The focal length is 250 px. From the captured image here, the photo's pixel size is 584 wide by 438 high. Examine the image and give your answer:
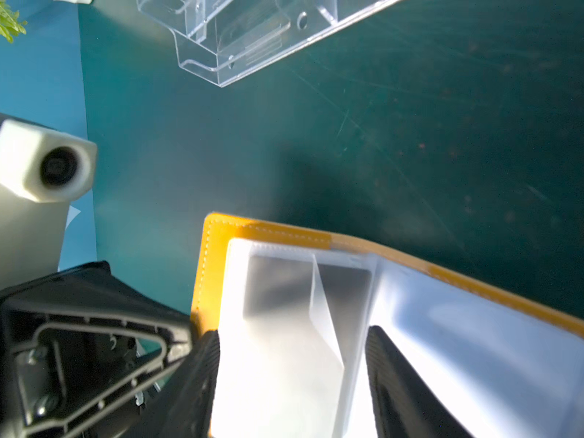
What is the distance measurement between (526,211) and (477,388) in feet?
0.202

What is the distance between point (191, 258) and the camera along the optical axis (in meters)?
0.243

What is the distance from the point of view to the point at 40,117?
1.461 feet

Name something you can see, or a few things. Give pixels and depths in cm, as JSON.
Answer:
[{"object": "dark credit card", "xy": [276, 288], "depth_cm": 10.6}]

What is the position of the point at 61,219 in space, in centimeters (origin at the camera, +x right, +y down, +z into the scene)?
(-13.2, 0.0, 13.6)

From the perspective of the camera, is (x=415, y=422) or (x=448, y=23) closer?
(x=415, y=422)

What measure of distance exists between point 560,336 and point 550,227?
3.1 cm

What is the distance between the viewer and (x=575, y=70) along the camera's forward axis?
0.232 feet

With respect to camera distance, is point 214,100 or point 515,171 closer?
point 515,171

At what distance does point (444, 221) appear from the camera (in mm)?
99

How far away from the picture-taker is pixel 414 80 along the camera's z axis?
0.318ft

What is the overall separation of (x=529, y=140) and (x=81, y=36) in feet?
2.175

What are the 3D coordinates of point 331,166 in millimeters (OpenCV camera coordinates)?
(20, -26, 127)

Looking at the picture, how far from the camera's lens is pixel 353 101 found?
11.4 cm

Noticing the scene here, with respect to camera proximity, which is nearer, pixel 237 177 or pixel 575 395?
pixel 575 395

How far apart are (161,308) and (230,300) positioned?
3.8cm

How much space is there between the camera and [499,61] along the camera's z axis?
0.264ft

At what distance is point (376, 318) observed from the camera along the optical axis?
0.115m
